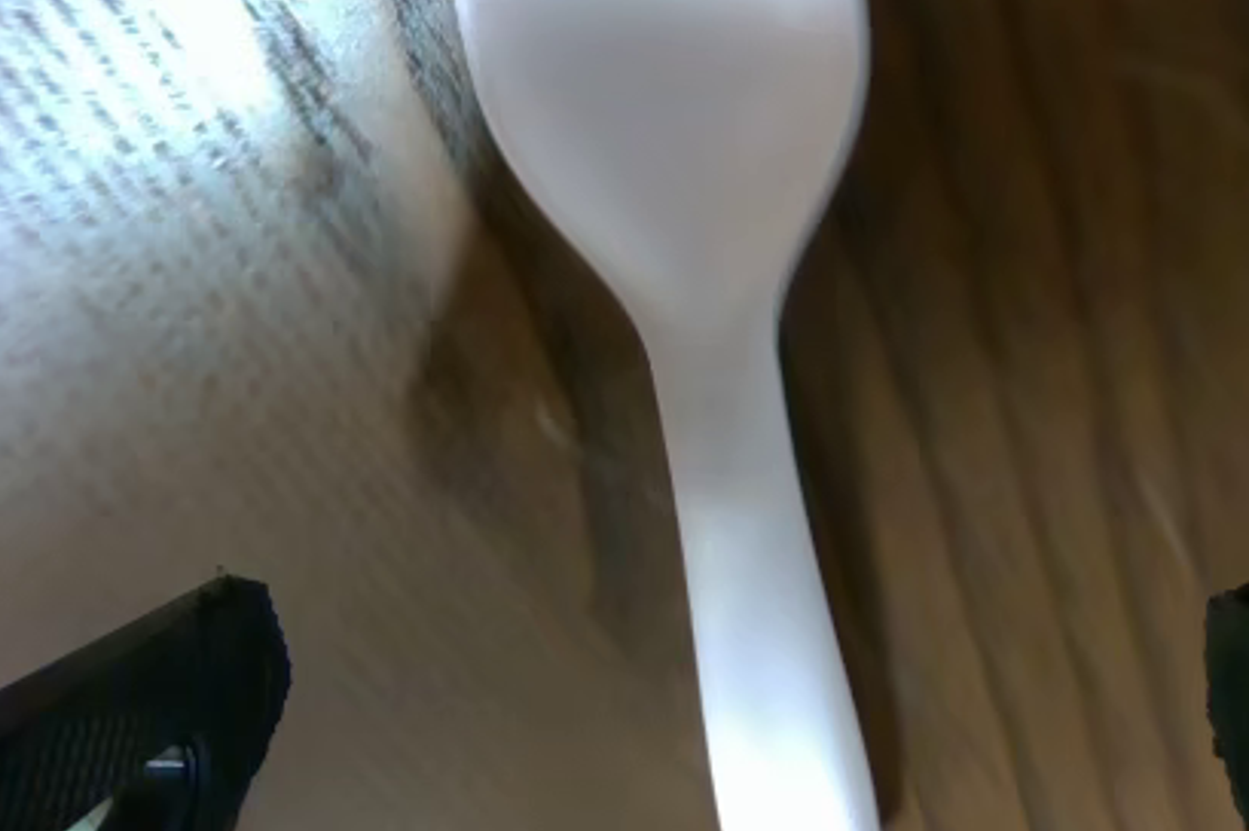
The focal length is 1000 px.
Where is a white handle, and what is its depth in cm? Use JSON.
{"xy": [780, 728], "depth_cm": 13.1}
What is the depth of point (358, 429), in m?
0.115
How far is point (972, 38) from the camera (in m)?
0.092
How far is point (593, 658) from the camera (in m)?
0.134
